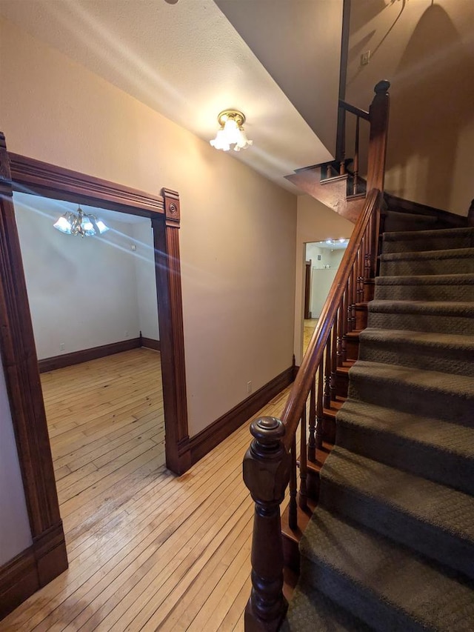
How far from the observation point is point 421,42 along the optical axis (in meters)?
2.43

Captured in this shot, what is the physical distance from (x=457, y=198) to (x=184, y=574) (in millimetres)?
4190

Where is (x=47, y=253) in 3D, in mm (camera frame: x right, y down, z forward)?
(-3249, -1068, 4348)

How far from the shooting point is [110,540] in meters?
1.59

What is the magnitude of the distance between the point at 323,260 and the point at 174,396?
8493 mm

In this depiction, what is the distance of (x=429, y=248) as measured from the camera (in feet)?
7.50

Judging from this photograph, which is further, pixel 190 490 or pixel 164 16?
pixel 190 490

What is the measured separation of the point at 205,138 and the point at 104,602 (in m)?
3.02

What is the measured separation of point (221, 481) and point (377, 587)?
132 centimetres

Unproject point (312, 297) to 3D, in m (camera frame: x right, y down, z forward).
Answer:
(2.87, -0.70, 9.57)

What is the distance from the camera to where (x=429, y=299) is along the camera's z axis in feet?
6.15

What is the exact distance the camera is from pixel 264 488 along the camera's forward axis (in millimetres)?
813

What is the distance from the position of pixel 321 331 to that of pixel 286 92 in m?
1.45

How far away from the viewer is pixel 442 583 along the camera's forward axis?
0.96m

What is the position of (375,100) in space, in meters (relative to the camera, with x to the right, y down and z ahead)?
(1.20, -1.87, 2.19)

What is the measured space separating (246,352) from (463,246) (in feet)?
7.25

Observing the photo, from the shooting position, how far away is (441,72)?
2.63 meters

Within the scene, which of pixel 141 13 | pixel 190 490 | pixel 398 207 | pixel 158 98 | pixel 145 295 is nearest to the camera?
pixel 141 13

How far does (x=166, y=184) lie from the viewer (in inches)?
71.7

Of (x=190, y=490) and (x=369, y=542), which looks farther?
(x=190, y=490)

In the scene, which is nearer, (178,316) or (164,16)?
(164,16)

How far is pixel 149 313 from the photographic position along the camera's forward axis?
5684 mm

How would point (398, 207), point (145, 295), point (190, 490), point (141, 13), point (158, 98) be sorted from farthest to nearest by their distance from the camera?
1. point (145, 295)
2. point (398, 207)
3. point (190, 490)
4. point (158, 98)
5. point (141, 13)
